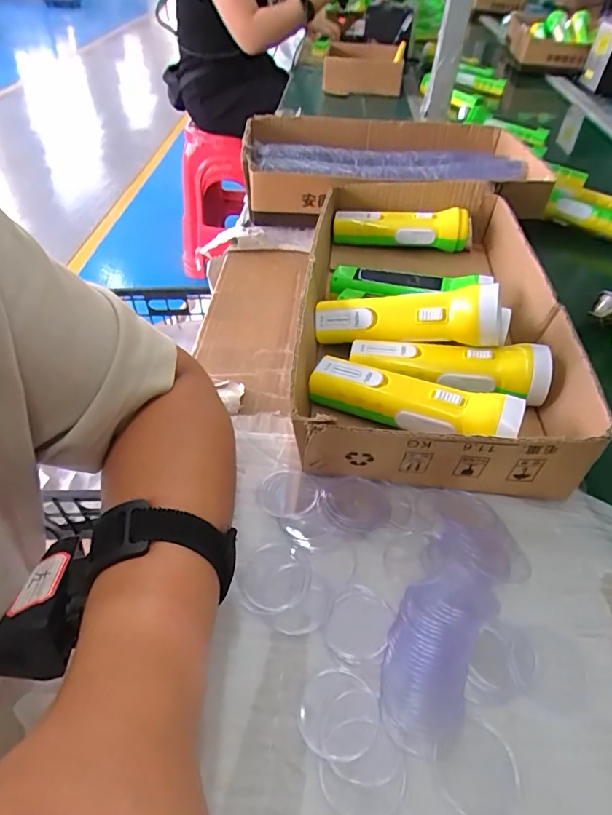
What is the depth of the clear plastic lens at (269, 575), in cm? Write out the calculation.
Endpoints: (236, 579), (310, 579)
Real size ≈ 4.8 cm
Size in pixels = 310 - 236 = 74 px
Focal length ≈ 480 px
Depth = focal length · real size / size in pixels = 480 · 4.8 / 74 = 31.1 cm
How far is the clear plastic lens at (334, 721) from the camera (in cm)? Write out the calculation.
Endpoints: (339, 669), (339, 762)
Real size ≈ 5.1 cm
Size in pixels = 762 - 669 = 93 px
Depth = focal length · real size / size in pixels = 480 · 5.1 / 93 = 26.3 cm
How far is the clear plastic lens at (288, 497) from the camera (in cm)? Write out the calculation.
Endpoints: (257, 494), (318, 494)
Real size ≈ 4.5 cm
Size in pixels = 318 - 257 = 61 px
Depth = focal length · real size / size in pixels = 480 · 4.5 / 61 = 35.4 cm
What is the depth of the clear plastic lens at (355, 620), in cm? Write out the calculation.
Endpoints: (372, 591), (344, 661)
Real size ≈ 4.6 cm
Size in pixels = √((372 - 344)² + (661 - 591)²) = 75 px
Depth = focal length · real size / size in pixels = 480 · 4.6 / 75 = 29.4 cm
